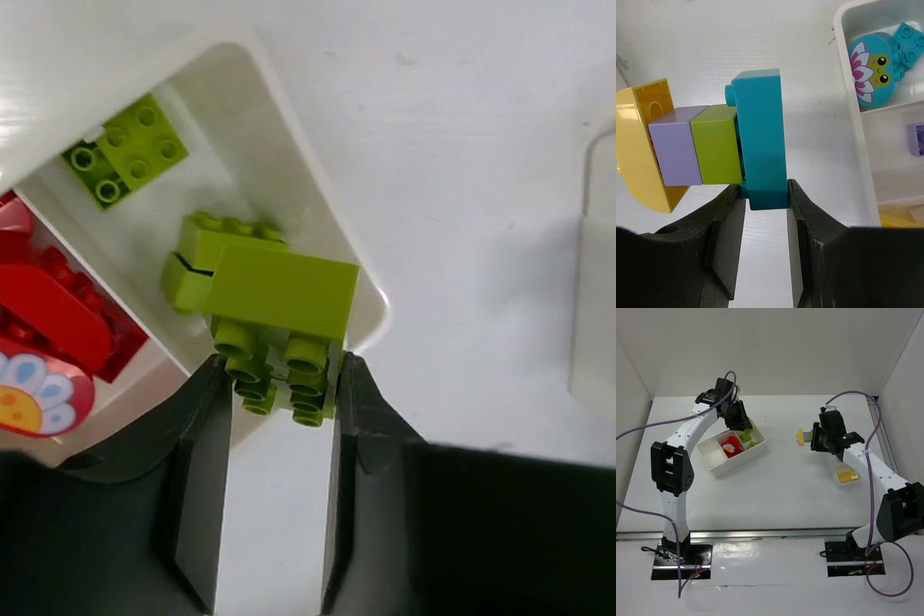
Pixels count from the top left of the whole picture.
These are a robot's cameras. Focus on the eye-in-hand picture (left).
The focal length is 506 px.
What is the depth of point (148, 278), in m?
0.26
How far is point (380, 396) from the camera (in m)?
0.11
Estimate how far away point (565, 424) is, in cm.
50.4
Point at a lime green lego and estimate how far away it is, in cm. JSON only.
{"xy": [271, 289], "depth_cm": 11.1}
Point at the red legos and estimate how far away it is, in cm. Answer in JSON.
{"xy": [34, 295], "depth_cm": 18.4}
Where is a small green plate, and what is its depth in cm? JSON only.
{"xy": [126, 154], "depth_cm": 21.7}
